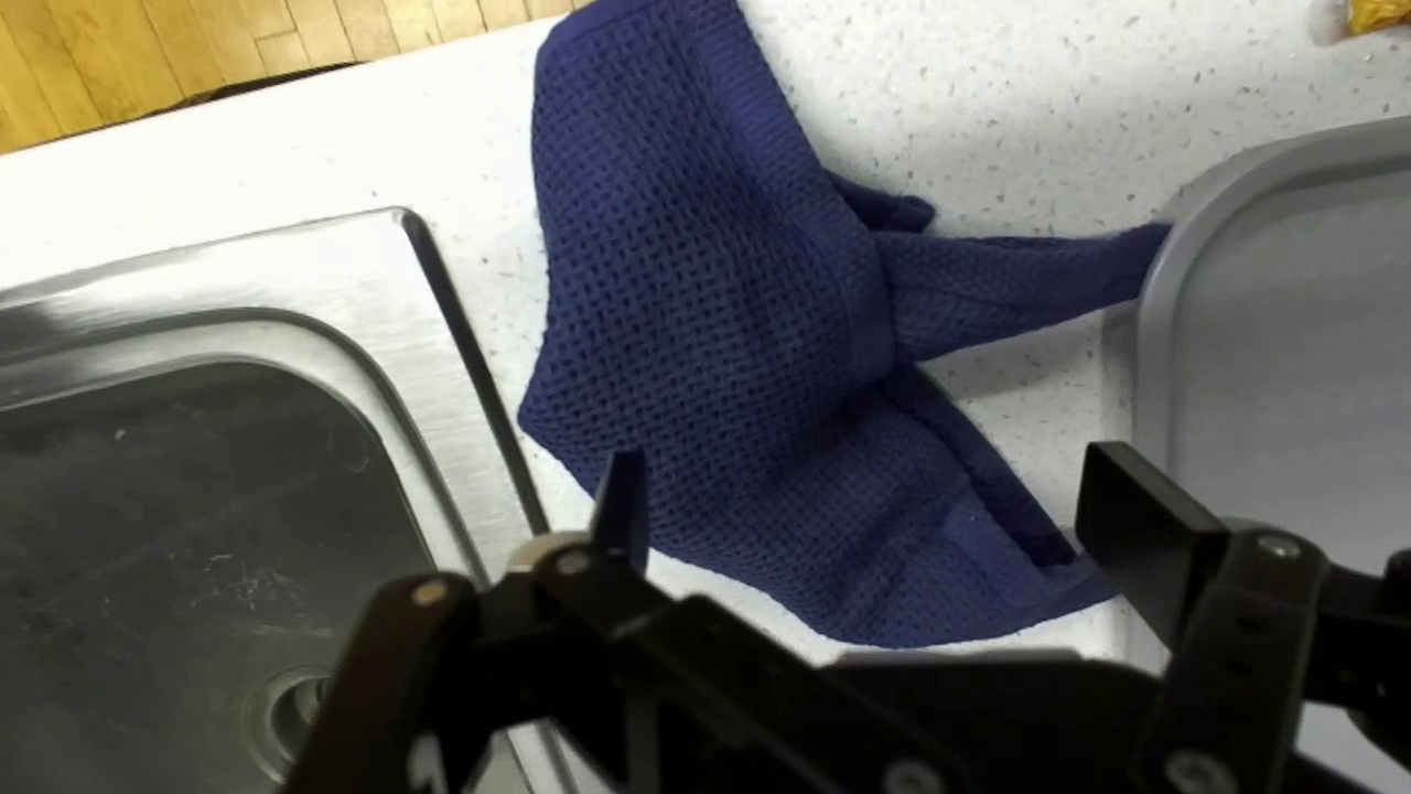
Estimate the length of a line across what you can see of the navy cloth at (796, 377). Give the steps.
True size ≈ 13.4 cm
Endpoints: (698, 565), (892, 196)
Size in pixels = sqrt((892 - 698)^2 + (565 - 196)^2) = 417 px
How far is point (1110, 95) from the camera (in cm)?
25.5
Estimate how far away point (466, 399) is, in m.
0.288
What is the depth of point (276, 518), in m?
0.457
